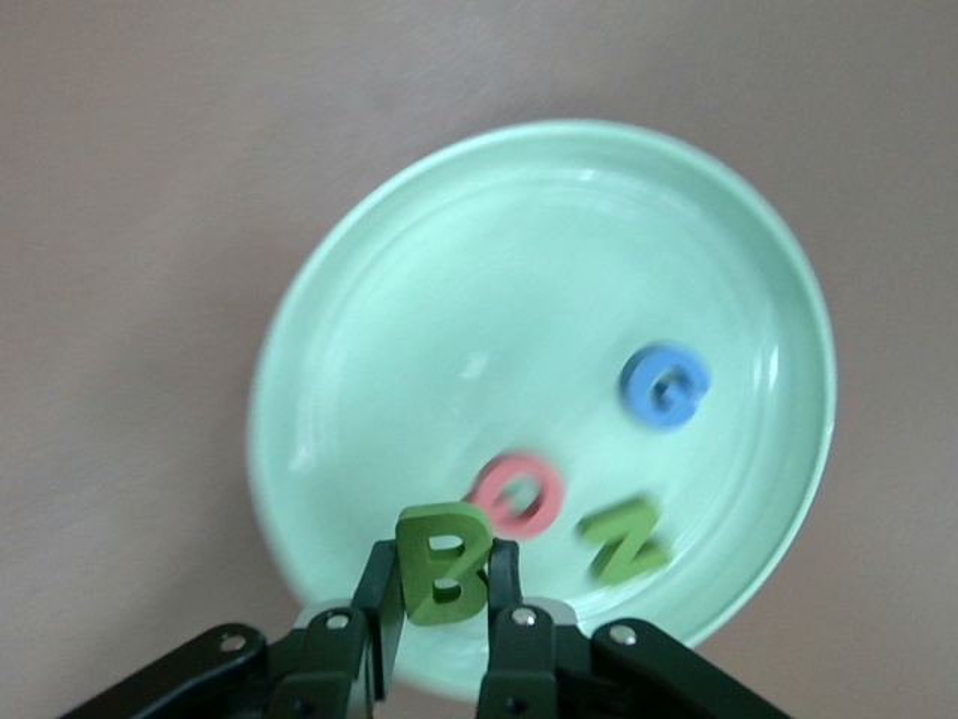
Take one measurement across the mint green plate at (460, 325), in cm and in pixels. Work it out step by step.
Actual size ≈ 19.2 cm
Opposite edges: (265, 343), (834, 402)
Size in the image = √((834 − 265)² + (402 − 343)²) = 572 px
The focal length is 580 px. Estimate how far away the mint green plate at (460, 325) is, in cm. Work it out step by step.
Depth = focal length × actual size ÷ size in the image = 580 × 19.2 ÷ 572 = 19.5 cm
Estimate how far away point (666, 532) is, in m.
0.230
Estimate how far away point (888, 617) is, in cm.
26.4
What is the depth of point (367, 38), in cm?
18.1
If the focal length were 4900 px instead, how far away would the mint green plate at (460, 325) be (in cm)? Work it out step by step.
Depth = focal length × actual size ÷ size in the image = 4900 × 19.2 ÷ 572 = 164.5 cm
